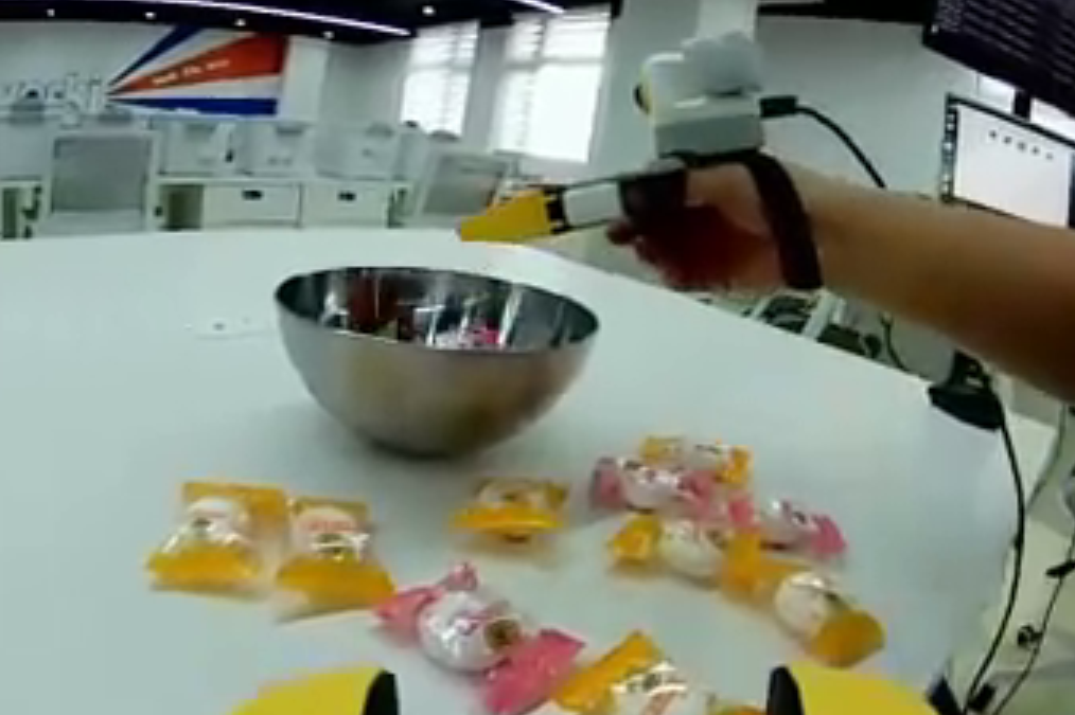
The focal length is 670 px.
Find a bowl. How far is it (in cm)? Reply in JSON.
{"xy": [430, 360], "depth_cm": 31.5}
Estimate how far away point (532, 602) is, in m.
0.280
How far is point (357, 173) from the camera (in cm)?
260.6
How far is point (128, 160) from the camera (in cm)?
183.2
